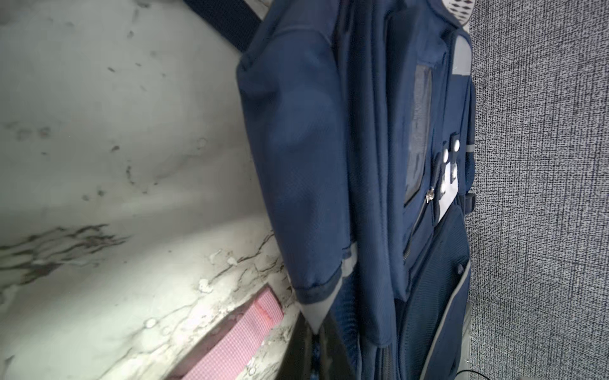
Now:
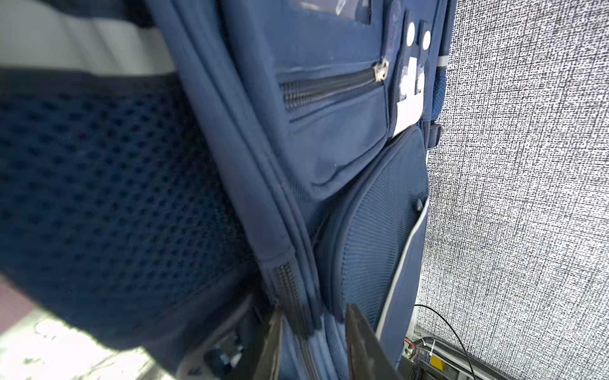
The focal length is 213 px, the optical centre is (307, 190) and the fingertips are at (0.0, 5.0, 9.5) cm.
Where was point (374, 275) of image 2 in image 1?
[421, 333]
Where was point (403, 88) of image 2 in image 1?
[443, 188]
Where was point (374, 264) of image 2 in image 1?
[420, 324]
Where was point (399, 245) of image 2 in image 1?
[440, 305]
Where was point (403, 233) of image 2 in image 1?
[444, 295]
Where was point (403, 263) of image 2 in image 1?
[444, 320]
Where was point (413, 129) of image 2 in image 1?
[453, 210]
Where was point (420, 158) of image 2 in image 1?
[458, 227]
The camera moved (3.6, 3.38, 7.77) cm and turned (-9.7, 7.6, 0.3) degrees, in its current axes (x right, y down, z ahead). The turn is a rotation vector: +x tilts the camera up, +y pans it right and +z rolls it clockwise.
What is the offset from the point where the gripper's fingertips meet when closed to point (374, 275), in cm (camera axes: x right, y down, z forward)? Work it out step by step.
Same point in image 1: (421, 333)
Lens distortion: small
Corrected for the turn = (421, 333) rotated by (9.7, -7.6, -0.3) degrees = (379, 279)
Parallax in x = 379 - 374 = 5 px, too small to triangulate
Depth ~ 13.6 cm
Right of the camera ~ 4.3 cm
Down from the camera ~ 5.1 cm
Offset = (right, down, depth) - fingertips = (4.3, 5.1, 13.6) - (0.0, 5.0, 9.5) = (4.3, 0.1, 4.1) cm
Between the fingers? no
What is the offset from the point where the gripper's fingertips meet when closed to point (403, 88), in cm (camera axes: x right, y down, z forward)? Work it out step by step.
Same point in image 1: (443, 188)
Lens distortion: small, but non-square pixels can throw off triangulation
Depth ~ 14.6 cm
Right of the camera ~ 6.6 cm
Down from the camera ~ -6.6 cm
Offset = (right, down, depth) - fingertips = (6.6, -6.6, 14.6) - (0.0, 5.0, 9.5) = (6.6, -11.6, 5.1) cm
Between the fingers? no
